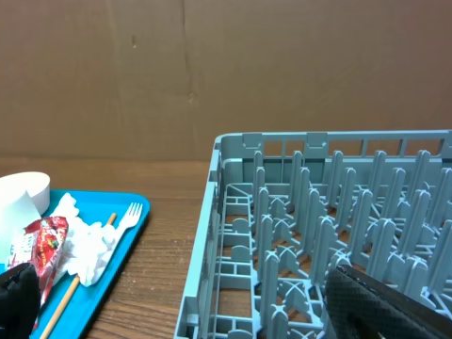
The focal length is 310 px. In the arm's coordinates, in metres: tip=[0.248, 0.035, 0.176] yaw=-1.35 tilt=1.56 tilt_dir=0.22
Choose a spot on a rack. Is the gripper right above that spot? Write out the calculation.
Rack: at (336, 188)
Where the gripper would land: below the picture
Error right in the picture ≈ 0.204 m
Error up in the picture ≈ 0.304 m
Picture right, in the arm's axes = (cos(yaw), sin(yaw)) = (cos(-1.35), sin(-1.35)) = (0.219, -0.976)
Picture up, in the arm's axes = (-sin(yaw), cos(yaw)) = (0.976, 0.219)
Move = error right × picture right + error up × picture up = 0.204 × (0.219, -0.976) + 0.304 × (0.976, 0.219) = (0.341, -0.133) m
Target = tip + move = (0.248, 0.035) + (0.341, -0.133) = (0.589, -0.098) m
Length of the move = √(0.341² + (-0.133)²) = 0.366 m
Lined up (within 0.02 m)? 0.366 ≥ 0.02, so no
